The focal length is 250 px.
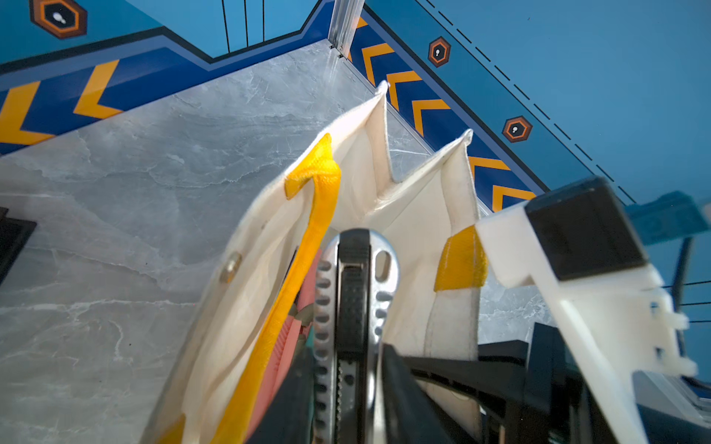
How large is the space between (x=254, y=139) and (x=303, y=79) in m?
0.169

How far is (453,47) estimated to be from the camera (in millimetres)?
450

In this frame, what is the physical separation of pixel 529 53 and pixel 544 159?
170mm

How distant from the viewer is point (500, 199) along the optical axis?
54.6 cm

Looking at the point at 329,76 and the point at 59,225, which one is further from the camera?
the point at 329,76

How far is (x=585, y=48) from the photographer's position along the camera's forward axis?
343mm

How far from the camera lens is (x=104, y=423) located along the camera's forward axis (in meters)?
0.235

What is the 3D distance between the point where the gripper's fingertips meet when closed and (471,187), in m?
0.145

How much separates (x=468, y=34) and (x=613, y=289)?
0.479 meters

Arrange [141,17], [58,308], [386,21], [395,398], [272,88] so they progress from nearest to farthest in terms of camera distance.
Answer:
1. [395,398]
2. [58,308]
3. [141,17]
4. [272,88]
5. [386,21]

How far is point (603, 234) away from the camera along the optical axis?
0.083 metres

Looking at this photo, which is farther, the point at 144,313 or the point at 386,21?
the point at 386,21

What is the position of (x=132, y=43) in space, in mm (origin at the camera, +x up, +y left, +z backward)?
(213, 283, -323)

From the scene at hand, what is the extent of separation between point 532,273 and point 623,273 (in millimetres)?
24

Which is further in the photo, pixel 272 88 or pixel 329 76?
pixel 329 76

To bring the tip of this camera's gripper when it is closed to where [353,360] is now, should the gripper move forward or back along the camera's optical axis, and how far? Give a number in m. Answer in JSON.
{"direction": "back", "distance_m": 0.017}

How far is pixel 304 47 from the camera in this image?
513mm

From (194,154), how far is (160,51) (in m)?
0.143

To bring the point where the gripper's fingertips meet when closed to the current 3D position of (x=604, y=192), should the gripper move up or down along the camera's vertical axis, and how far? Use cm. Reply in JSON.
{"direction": "up", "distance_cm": 5.8}

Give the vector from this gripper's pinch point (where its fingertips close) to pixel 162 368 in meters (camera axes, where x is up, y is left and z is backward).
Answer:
(-0.099, 0.198, -0.168)

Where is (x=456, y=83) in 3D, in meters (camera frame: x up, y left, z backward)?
(0.244, -0.208, -0.480)

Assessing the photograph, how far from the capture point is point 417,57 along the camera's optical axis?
0.503 metres

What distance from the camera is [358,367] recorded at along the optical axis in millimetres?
78

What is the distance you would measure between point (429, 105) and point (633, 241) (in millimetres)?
526

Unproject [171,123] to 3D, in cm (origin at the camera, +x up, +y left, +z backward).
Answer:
(13.2, 26.4, -36.9)

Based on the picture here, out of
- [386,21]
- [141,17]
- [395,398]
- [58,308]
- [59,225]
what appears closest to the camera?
[395,398]

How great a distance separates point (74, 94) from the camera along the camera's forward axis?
1.038 ft
